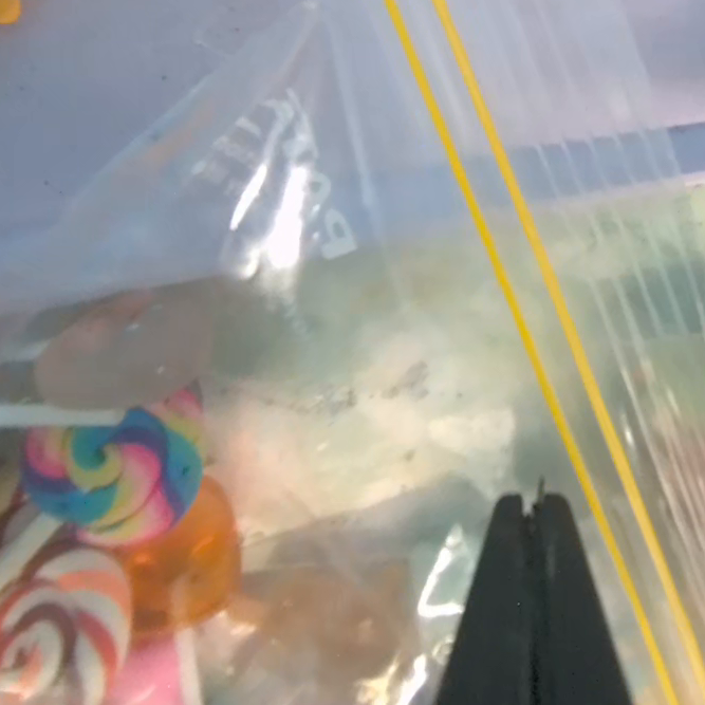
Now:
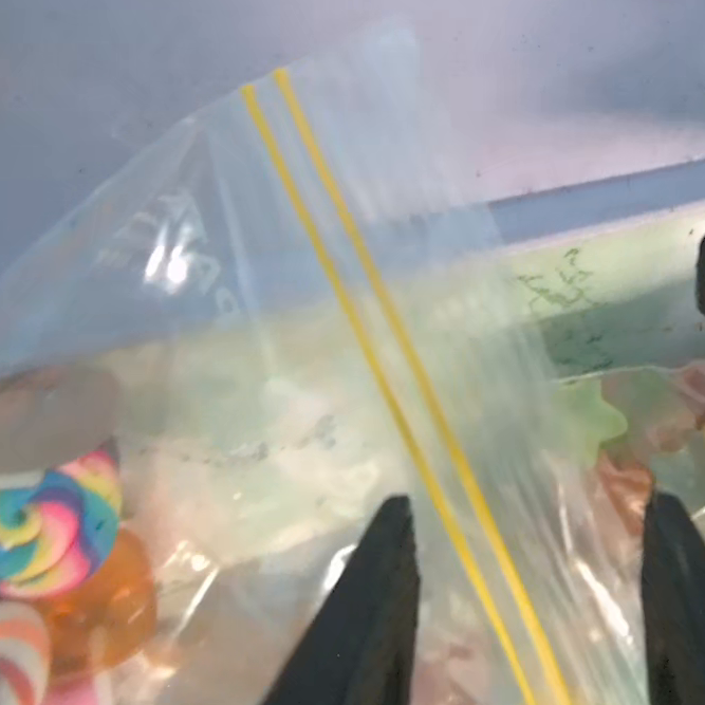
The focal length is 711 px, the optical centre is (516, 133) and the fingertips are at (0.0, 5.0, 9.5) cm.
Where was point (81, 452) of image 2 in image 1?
[168, 391]
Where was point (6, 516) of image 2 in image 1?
[85, 456]
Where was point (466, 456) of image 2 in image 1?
[616, 414]
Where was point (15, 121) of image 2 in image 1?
[92, 17]
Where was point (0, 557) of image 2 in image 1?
[78, 500]
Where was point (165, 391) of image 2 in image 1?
[253, 328]
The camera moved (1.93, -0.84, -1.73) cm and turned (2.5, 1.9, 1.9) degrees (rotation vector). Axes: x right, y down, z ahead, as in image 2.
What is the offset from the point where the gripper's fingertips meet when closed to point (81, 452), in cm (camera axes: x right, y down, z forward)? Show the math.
In image 1: (168, 391)
Lens distortion: small
Corrected for the turn = (168, 391) rotated by (-2.5, -1.9, -1.9) degrees = (141, 444)
Disparity in x = 141 − 81 = 60 px
Pixels from centre = 141 − 516 = -375 px
Depth = (focal length × move right − pixels from centre × move ahead) ÷ disparity = (711 × 1.93 − (-375) × (-1.73)) ÷ 60 = (1372.23 − 648.75) ÷ 60 = 723.48 ÷ 60 = 12.1 cm
Right of the camera ≈ -7.5 cm
Down from the camera ≈ 5.1 cm
Offset = (right, down, depth) − fingertips = (-7.5, 5.1, 12.1) − (0.0, 5.0, 9.5) = (-7.5, 0.1, 2.6) cm
Between the fingers? no
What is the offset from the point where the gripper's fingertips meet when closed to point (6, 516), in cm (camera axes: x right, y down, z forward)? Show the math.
In image 1: (85, 456)
Lens distortion: small
Corrected for the turn = (85, 456) rotated by (-2.5, -1.9, -1.9) degrees = (54, 517)
Disparity in x = 54 − 6 = 48 px
Pixels from centre = 54 − 516 = -462 px
Depth = (focal length × move right − pixels from centre × move ahead) ÷ disparity = (711 × 1.93 − (-462) × (-1.73)) ÷ 48 = (1372.23 − 799.26) ÷ 48 = 572.97 ÷ 48 = 11.9 cm
Right of the camera ≈ -8.6 cm
Down from the camera ≈ 6.0 cm
Offset = (right, down, depth) − fingertips = (-8.6, 6.0, 11.9) − (0.0, 5.0, 9.5) = (-8.6, 1.0, 2.4) cm
Between the fingers? no
